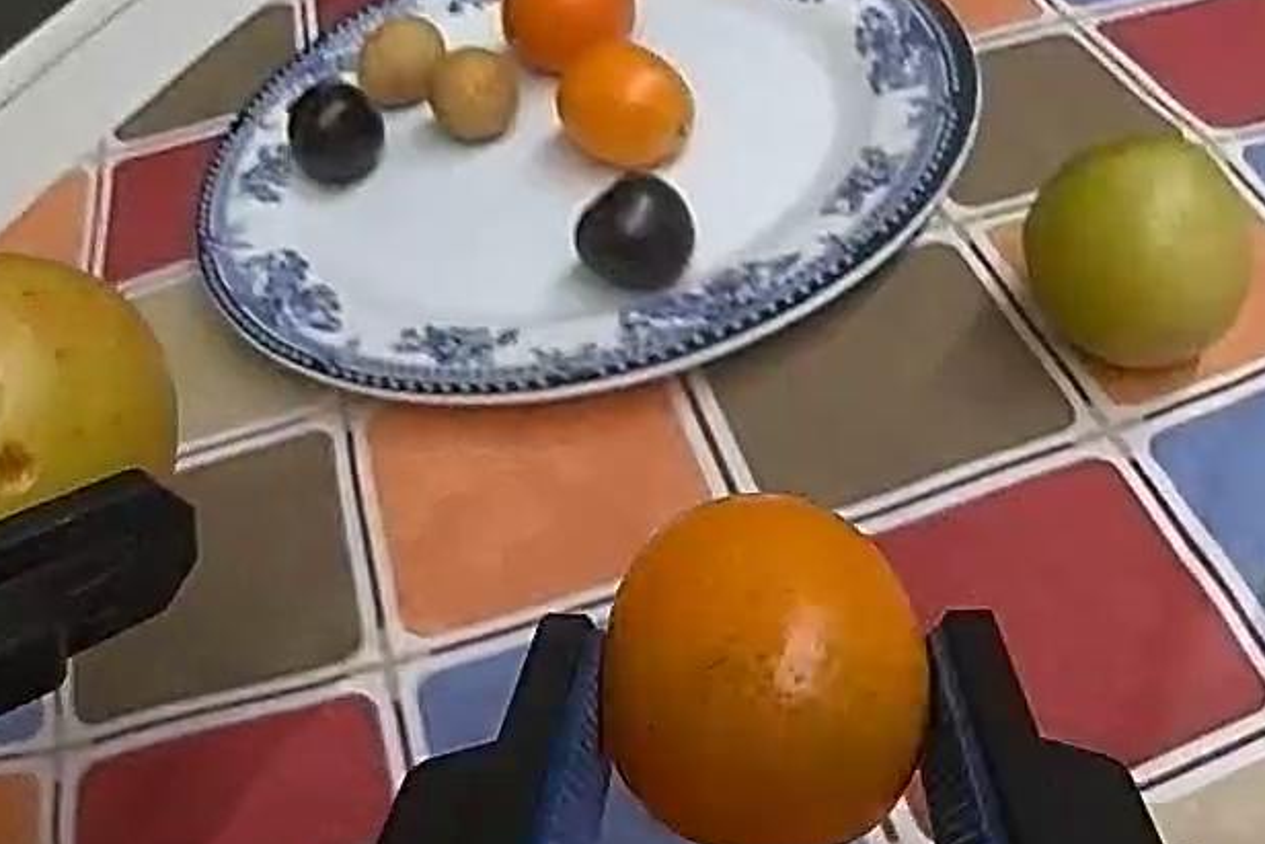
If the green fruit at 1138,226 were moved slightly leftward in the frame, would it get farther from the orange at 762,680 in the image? no
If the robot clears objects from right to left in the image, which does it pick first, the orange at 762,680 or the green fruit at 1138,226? the green fruit
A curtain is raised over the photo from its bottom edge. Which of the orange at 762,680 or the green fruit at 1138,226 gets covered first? the orange
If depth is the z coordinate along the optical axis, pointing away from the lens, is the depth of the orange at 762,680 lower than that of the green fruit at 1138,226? yes
